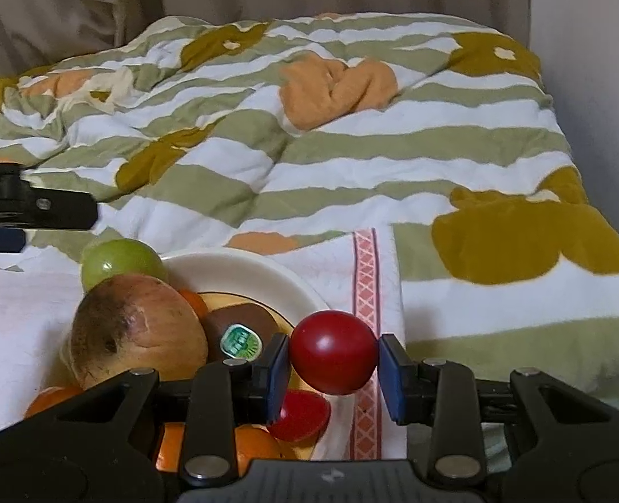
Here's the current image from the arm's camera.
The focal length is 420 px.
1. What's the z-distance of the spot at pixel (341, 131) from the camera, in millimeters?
It's about 704 mm away.
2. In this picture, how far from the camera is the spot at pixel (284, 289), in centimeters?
Estimated at 25.8 cm.
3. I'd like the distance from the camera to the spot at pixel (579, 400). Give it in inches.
Around 2.9 in.
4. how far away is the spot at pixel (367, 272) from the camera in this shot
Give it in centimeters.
Looks like 29.3 cm.
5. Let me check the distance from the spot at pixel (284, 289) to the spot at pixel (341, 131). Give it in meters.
That's roughly 0.504 m.
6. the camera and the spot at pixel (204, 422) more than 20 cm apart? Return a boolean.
False
